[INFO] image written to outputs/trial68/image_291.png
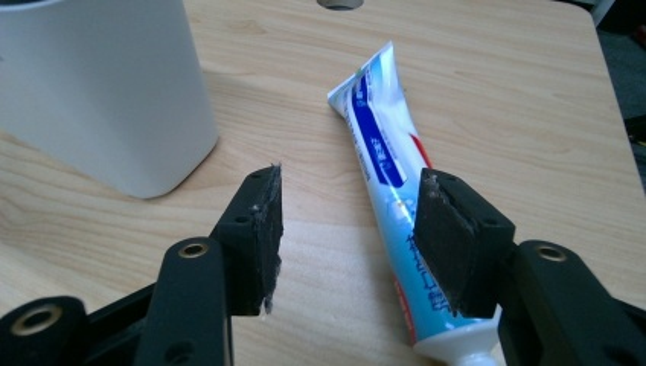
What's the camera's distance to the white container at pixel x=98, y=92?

13.1 cm

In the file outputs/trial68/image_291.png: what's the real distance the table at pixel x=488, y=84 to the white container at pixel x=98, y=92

26.0 cm

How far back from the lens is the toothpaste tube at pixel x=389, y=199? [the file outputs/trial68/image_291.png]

15.1 cm

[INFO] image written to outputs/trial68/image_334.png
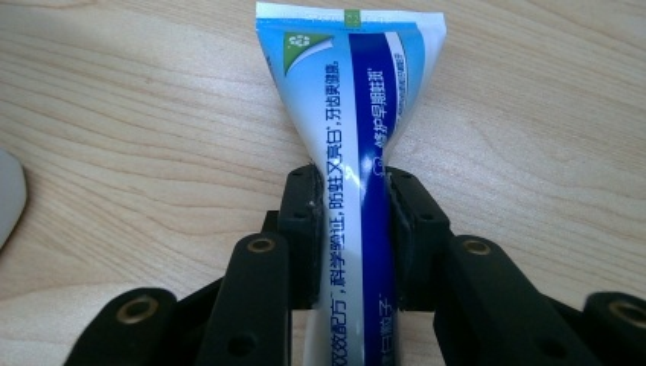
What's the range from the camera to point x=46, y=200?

12.1 cm

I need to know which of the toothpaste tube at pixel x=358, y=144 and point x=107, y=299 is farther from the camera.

point x=107, y=299

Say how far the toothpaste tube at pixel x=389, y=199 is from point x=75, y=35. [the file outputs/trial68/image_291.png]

13.5 cm

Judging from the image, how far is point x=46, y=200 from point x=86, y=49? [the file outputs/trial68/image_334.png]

6.1 cm

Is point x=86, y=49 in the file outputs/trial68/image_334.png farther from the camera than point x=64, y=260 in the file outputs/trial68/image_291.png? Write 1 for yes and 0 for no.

0

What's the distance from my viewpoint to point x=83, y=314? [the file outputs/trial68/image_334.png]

11.4 cm

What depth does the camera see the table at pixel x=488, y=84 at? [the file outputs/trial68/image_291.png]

26.1 cm

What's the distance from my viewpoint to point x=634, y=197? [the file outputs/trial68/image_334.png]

11.9 cm

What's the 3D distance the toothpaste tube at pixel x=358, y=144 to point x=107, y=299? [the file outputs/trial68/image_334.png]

10.4 cm

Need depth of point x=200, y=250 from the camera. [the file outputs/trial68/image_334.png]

11.7 cm

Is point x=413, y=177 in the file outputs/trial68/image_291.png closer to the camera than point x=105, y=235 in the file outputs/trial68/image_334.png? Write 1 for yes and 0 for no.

0

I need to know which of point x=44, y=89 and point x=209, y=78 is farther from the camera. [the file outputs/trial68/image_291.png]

point x=209, y=78

